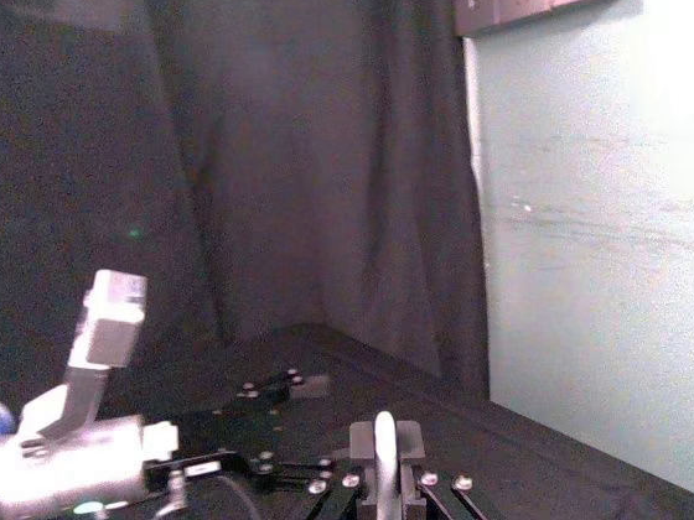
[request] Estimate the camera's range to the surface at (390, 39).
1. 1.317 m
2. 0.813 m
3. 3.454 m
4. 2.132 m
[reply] 2
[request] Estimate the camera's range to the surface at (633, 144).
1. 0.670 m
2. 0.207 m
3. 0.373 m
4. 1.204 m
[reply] 1
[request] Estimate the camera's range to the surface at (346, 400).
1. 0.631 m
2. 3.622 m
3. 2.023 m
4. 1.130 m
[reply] 1
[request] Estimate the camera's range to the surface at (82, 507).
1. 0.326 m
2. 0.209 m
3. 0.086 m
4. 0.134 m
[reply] 1
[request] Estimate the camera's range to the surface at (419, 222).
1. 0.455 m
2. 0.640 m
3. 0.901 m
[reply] 3
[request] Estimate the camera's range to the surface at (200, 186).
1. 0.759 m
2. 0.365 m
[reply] 1
